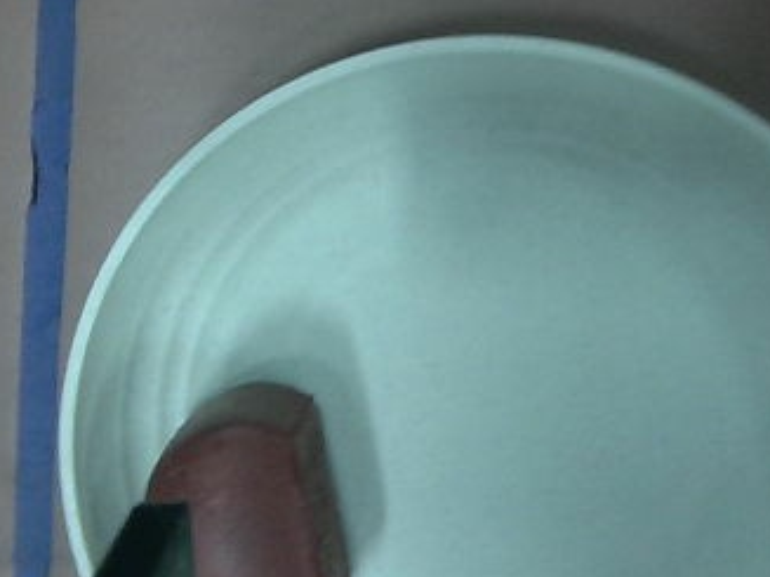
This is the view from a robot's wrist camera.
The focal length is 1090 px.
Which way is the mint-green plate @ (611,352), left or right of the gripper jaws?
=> right
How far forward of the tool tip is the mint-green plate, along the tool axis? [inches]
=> roughly 3.9 inches
